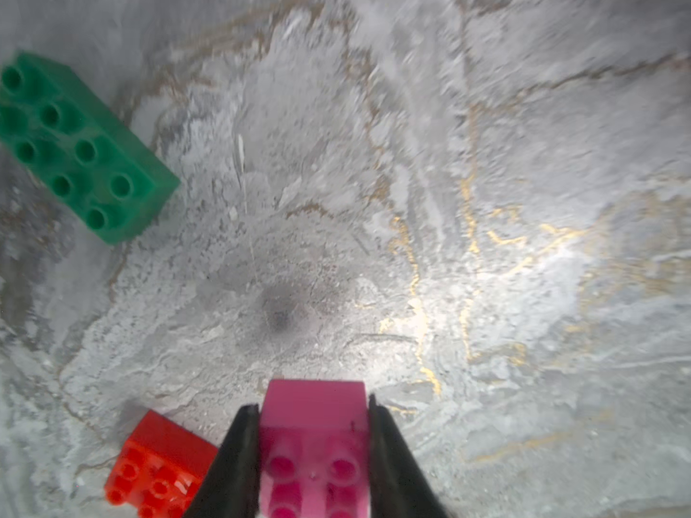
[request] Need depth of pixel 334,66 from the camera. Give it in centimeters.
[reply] 11.8cm.
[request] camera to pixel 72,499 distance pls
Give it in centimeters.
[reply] 17.1cm.
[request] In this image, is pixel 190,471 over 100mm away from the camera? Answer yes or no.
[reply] Yes.
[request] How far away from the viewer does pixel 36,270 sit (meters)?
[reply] 0.137m.
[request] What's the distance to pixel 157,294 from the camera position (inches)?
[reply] 5.6in.
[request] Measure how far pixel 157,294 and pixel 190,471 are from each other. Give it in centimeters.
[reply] 7.8cm.
